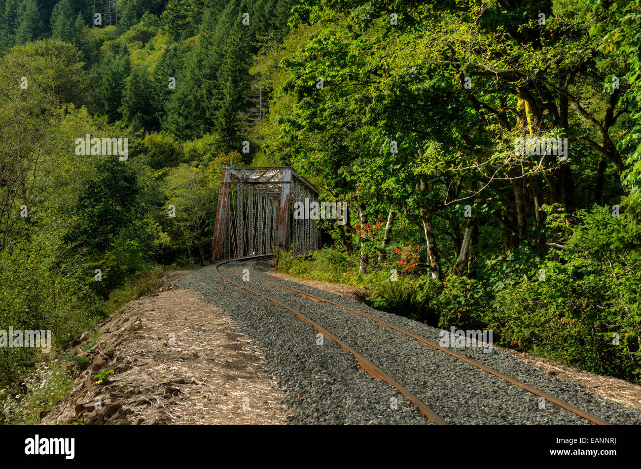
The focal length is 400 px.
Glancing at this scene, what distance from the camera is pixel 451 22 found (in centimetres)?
858

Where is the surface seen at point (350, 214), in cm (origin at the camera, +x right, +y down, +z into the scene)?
(160, -107, 2147)

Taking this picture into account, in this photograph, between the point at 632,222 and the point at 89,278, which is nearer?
the point at 632,222

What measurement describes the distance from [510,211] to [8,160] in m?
15.5

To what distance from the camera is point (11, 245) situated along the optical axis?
10.5 m

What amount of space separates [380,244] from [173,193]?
1900 cm

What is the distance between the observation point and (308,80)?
12.8 metres

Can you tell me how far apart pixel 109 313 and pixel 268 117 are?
2374 centimetres

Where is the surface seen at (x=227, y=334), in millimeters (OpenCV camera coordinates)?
(-1850, 1988, 7949)

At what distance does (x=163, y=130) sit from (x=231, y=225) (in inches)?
1182

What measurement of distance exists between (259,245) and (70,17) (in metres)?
78.2

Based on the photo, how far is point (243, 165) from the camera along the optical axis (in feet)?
134

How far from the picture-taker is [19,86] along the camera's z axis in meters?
15.7

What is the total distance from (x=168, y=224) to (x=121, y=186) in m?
10.0

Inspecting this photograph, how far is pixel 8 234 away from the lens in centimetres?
1247

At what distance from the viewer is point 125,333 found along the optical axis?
7.98 meters

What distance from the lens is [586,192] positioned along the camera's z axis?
12.2 metres

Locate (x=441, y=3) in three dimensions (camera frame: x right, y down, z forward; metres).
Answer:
(2.80, -5.38, 9.28)

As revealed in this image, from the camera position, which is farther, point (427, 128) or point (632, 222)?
point (427, 128)

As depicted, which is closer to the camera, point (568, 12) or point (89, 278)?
point (568, 12)

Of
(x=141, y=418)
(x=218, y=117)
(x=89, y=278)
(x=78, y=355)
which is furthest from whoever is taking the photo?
(x=218, y=117)

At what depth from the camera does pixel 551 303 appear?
826cm

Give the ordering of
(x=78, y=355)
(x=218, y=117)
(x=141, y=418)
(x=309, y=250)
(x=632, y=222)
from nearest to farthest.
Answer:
(x=141, y=418) < (x=632, y=222) < (x=78, y=355) < (x=309, y=250) < (x=218, y=117)
